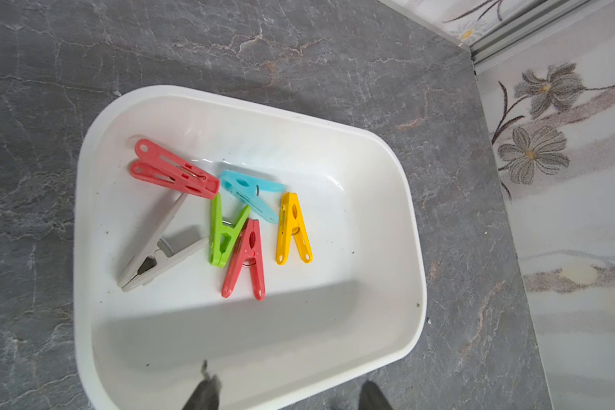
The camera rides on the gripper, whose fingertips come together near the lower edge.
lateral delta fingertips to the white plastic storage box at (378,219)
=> 8.2 cm right
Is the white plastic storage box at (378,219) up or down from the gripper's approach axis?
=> Down
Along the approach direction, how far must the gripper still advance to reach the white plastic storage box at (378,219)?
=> Approximately 19.0 cm
